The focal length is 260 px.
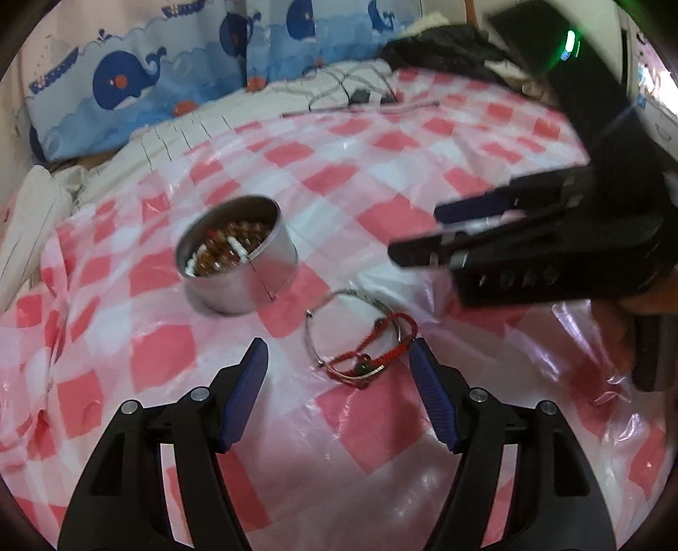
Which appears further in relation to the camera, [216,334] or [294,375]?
[216,334]

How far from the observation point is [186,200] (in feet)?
1.127

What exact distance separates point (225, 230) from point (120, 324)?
13.0cm

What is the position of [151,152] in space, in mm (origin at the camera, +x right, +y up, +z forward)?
(-477, 318, 487)

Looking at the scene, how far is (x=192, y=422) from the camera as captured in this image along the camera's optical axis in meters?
0.060

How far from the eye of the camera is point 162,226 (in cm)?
27.6

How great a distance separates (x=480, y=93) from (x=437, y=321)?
23.54 inches

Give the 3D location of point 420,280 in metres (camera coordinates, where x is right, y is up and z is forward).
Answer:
(0.060, -0.003, 0.181)

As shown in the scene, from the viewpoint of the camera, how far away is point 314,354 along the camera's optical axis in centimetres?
15.8

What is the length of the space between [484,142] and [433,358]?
1.092ft

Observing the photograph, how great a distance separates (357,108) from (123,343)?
1.996 ft

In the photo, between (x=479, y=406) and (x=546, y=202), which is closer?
(x=479, y=406)

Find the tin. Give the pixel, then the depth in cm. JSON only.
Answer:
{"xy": [237, 271], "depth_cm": 16.8}

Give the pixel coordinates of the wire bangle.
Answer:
(354, 335)

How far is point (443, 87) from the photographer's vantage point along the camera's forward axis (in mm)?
499

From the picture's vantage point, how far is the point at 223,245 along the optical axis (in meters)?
0.208

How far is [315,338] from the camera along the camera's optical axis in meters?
0.166

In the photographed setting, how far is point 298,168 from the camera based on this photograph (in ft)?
1.021

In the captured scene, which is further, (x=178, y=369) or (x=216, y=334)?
(x=216, y=334)
